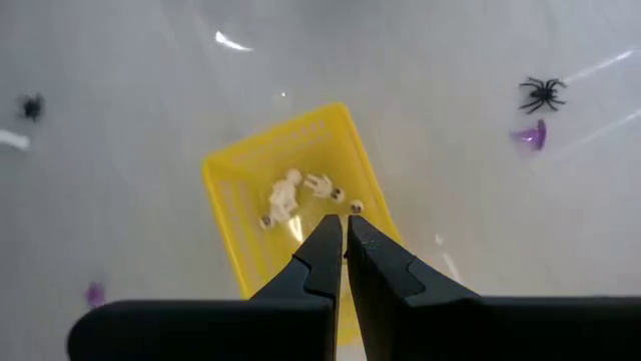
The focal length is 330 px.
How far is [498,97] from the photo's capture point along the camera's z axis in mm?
258

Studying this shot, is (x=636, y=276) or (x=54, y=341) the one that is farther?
(x=54, y=341)

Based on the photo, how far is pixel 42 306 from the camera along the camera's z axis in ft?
1.00

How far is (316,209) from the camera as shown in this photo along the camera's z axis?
266 millimetres

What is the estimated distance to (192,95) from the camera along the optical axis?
0.30 meters

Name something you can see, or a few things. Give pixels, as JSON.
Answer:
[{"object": "square yellow mesh basket", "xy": [232, 171]}]

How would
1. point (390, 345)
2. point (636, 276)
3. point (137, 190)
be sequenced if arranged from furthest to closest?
point (137, 190) > point (636, 276) > point (390, 345)

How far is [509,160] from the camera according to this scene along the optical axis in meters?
0.25

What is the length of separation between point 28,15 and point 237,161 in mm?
300

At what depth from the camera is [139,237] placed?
295mm

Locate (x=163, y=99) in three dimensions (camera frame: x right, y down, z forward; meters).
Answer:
(-0.145, -0.074, 0.302)

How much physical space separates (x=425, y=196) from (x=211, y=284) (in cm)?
19.5

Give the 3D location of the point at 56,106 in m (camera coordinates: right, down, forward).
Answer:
(-0.260, -0.072, 0.319)

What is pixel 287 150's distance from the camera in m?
0.26

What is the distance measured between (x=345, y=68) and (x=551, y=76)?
16.3 centimetres

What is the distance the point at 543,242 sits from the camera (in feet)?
0.81

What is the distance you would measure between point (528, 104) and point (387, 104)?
4.31 inches

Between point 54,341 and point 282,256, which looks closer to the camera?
point 282,256
